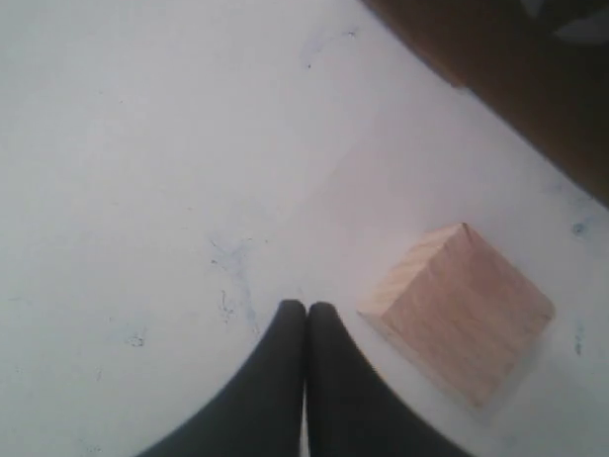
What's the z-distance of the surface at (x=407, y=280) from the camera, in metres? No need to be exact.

roughly 0.22 metres

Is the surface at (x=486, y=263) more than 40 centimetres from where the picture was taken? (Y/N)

N

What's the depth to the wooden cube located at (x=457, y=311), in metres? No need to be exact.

roughly 0.22 metres

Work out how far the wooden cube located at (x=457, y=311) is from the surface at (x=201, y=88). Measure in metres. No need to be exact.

roughly 0.18 metres

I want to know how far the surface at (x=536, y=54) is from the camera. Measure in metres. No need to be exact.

roughly 0.29 metres

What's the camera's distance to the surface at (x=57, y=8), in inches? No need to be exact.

roughly 11 inches

